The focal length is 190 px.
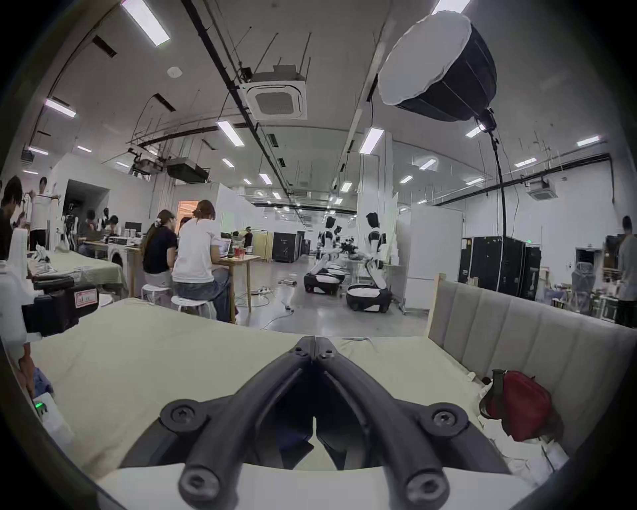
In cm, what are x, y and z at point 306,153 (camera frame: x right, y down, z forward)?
(-51.6, -418.2, 702.7)

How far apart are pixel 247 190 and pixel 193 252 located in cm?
758.1

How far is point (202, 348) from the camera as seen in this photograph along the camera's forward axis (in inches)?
24.57

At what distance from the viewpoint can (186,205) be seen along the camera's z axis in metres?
6.011

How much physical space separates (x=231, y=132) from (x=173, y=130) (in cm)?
367.0

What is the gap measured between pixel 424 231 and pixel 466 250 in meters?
1.911

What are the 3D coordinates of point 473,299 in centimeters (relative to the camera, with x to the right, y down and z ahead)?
(65.7, 18.9, 60.8)

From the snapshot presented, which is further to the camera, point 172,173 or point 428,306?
point 172,173

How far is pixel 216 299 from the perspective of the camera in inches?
57.58

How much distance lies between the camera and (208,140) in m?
5.757

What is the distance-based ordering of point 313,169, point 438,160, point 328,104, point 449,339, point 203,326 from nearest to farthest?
point 449,339
point 203,326
point 328,104
point 438,160
point 313,169

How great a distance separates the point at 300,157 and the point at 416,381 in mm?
8400

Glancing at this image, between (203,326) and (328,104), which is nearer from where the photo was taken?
(203,326)

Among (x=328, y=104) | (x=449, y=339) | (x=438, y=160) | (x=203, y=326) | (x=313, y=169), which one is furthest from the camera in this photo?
(x=313, y=169)

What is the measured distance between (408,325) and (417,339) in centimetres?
156.9

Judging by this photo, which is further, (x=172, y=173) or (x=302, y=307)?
(x=172, y=173)

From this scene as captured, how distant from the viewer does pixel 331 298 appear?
131.25 inches

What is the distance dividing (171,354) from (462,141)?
7608 mm

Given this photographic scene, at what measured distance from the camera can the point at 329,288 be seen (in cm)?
355.0

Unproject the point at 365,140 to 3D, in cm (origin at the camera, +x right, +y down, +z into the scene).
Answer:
(104.2, -254.9, 363.1)

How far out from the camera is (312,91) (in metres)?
3.677

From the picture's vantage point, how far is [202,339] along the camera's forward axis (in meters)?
0.693

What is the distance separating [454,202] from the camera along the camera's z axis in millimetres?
6750
